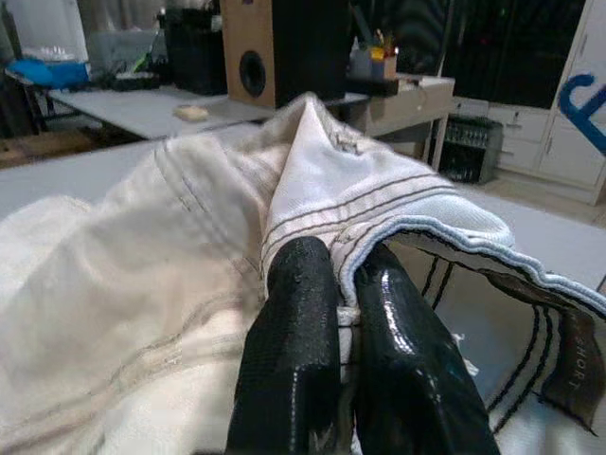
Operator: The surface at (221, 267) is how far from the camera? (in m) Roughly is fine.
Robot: About 0.13 m
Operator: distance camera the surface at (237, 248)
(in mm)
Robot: About 126 mm
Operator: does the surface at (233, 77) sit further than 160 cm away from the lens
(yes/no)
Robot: No
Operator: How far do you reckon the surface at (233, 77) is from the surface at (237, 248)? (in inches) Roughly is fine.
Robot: About 40 in
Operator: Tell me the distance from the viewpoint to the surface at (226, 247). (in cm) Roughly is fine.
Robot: About 13 cm
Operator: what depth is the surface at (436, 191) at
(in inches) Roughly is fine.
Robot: About 4 in
